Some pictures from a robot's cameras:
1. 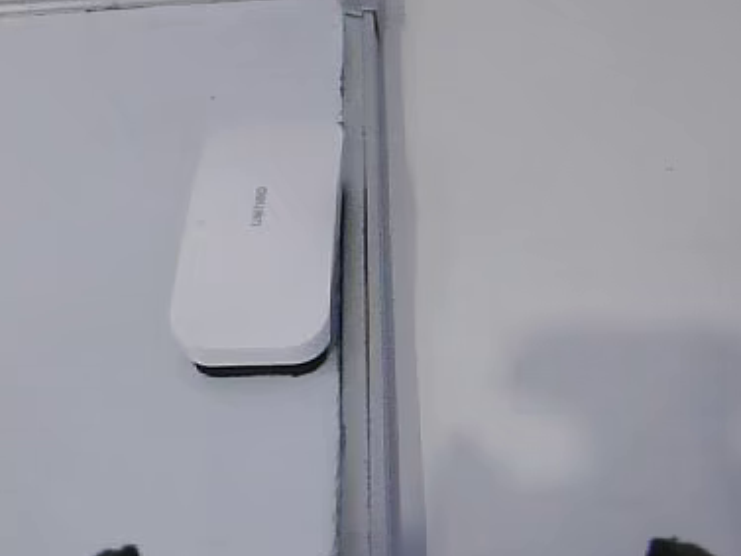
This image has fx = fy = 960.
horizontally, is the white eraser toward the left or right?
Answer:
left
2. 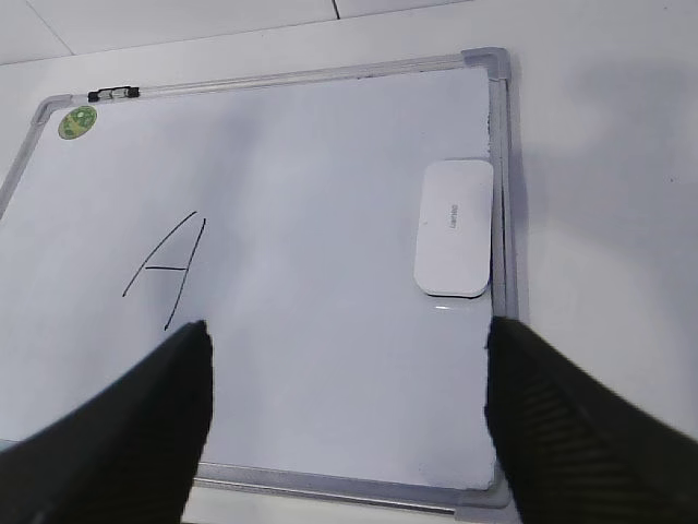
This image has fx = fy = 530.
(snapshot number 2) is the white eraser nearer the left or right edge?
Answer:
right
